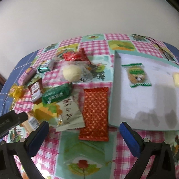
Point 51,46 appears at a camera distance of 43 centimetres.
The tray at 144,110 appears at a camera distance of 16 centimetres.
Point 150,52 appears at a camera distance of 26 centimetres.
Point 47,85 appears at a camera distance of 26 centimetres.
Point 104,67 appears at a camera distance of 26 centimetres.
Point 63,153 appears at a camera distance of 14 centimetres.
